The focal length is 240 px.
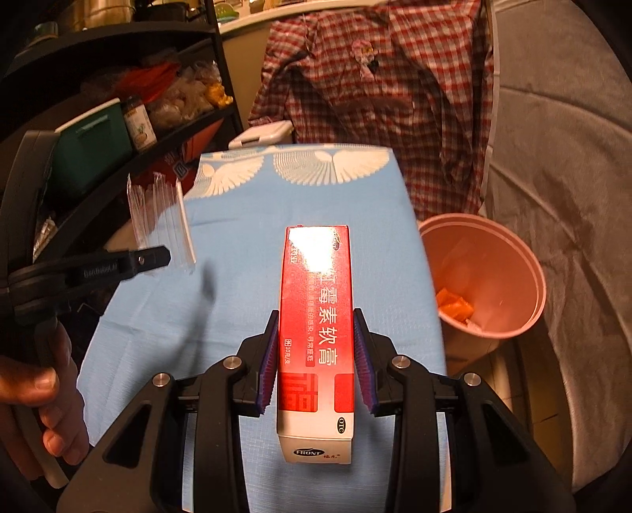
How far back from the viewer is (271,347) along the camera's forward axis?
0.094 m

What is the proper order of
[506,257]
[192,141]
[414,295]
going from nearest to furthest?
[414,295] < [506,257] < [192,141]

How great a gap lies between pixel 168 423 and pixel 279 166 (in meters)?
0.547

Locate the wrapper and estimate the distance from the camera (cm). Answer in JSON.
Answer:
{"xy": [158, 221], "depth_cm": 19.4}

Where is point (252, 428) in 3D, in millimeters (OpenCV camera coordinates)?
(-53, 143, 163)

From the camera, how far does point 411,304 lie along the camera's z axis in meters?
0.221

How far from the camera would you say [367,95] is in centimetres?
64.8

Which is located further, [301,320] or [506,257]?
[506,257]

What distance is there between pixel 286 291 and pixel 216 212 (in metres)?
0.361

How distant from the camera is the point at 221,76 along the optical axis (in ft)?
2.297

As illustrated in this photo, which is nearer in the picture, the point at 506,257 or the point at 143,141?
the point at 506,257

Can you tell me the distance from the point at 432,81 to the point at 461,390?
0.682 m

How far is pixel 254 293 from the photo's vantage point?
0.883ft

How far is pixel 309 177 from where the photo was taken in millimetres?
478

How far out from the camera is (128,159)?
417mm

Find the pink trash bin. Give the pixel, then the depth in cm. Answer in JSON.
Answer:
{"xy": [510, 276], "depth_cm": 34.6}

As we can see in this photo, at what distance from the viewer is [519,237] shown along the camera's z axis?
34.9 centimetres

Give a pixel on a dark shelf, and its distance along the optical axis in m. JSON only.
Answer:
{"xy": [187, 132], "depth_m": 0.563}

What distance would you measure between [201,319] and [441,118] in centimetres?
69.2

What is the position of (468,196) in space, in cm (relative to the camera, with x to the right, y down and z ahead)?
(44.2, -18.2, 59.0)
